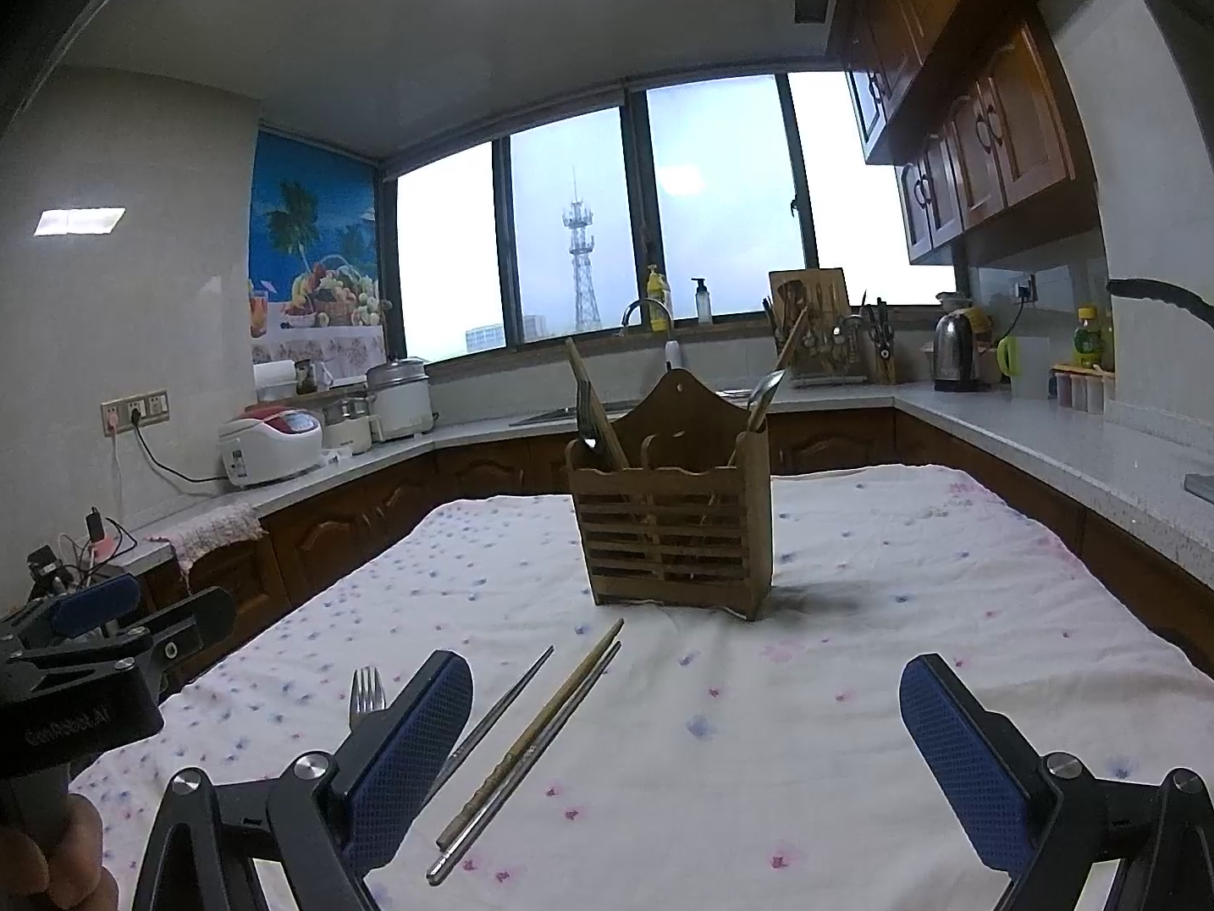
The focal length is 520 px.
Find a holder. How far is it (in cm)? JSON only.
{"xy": [676, 526], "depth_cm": 38.9}
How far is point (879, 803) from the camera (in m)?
0.194
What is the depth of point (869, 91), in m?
1.520
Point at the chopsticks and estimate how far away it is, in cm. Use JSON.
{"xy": [537, 742], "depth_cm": 26.4}
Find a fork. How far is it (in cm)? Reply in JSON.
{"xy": [367, 695], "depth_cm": 30.1}
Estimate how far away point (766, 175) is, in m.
2.019
